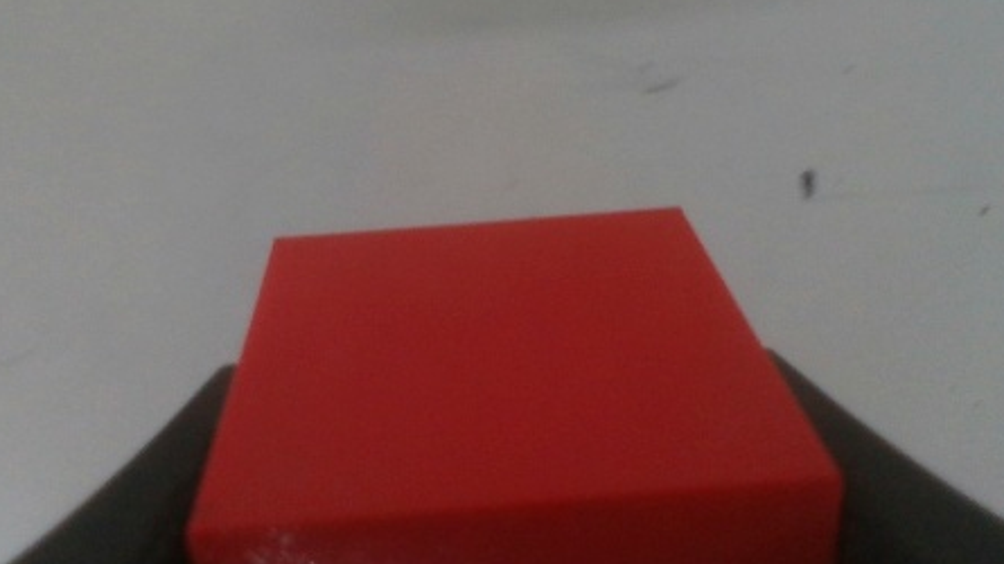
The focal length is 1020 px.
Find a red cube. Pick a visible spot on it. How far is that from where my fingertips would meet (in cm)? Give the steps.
Where the fingertips would meet: at (511, 444), depth ≈ 11.9 cm
Red cube: at (513, 404), depth ≈ 9.1 cm
Forward = object depth - fingertip depth = 9.1 - 11.9 = -2.8 cm
Right of the fingertips ≈ -0.1 cm
Down from the fingertips ≈ -1.1 cm
Distance = √(forward² + right² + down²) = √((-2.8)² + (-0.1)² + (-1.1)²) = 3.0 cm
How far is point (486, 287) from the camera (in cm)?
11.6
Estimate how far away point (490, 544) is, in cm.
7.9
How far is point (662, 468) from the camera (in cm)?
8.3
